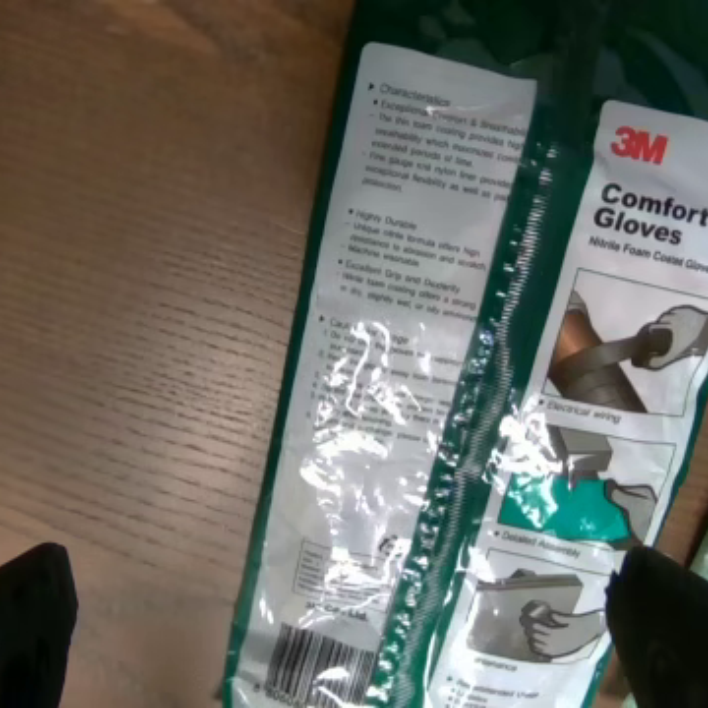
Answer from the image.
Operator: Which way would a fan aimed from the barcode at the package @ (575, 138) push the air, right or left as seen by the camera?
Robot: right
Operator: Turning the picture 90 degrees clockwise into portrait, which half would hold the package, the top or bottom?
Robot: bottom
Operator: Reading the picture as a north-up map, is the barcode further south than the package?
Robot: yes
